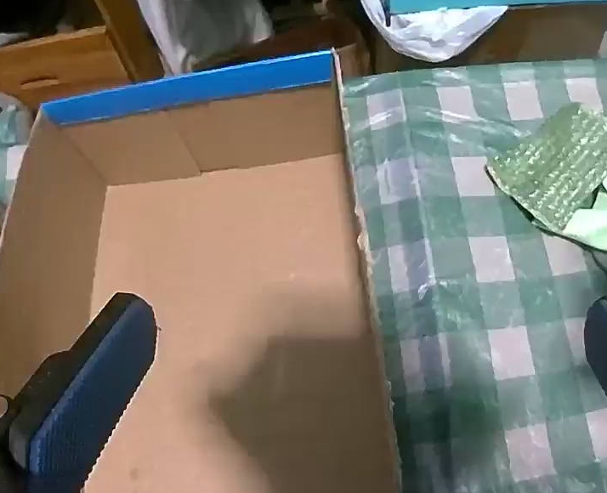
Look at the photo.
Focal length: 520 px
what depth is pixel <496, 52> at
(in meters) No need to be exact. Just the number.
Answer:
0.60
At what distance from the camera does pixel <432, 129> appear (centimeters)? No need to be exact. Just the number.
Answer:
39
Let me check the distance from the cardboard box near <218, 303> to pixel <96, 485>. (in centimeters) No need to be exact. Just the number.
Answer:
17
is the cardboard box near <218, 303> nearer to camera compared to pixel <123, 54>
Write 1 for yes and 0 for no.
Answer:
1
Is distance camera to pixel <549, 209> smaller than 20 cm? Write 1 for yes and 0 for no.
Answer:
0
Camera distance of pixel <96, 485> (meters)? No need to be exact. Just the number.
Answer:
0.33
